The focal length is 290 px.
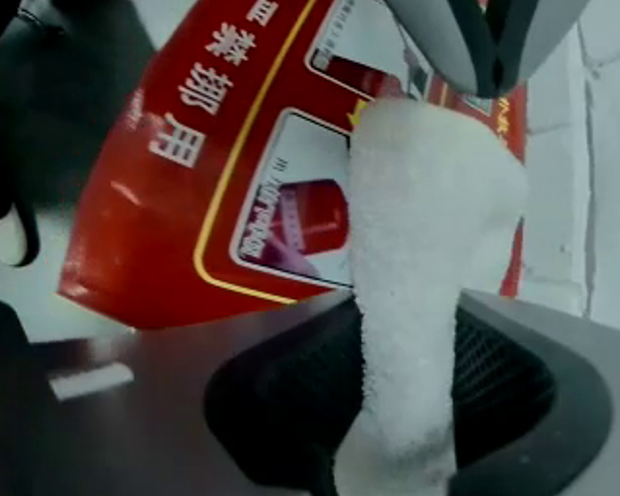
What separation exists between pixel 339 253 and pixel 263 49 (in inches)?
3.45

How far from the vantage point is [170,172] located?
0.104 metres

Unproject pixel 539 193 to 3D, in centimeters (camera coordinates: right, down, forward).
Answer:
(17.4, -3.2, 18.0)

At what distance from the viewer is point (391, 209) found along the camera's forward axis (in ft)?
0.293

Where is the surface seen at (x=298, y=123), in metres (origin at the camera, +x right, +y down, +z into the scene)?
(-0.007, -0.047, 0.111)

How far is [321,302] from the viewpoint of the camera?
10.5cm

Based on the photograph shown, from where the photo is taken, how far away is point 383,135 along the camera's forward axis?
0.295 ft

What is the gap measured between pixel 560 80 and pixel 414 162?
21.8cm

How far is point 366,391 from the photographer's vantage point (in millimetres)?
99

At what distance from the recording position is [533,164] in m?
0.186

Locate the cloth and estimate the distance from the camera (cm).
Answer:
[430, 199], 8.6 cm

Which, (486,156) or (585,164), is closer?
(486,156)

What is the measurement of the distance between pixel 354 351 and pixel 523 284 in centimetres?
16.8

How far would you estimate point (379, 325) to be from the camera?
0.302ft

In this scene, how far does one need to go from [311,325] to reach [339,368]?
0.016 metres

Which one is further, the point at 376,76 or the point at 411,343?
the point at 376,76

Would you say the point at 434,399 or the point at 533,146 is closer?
the point at 434,399

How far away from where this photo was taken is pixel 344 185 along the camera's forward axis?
0.381 ft
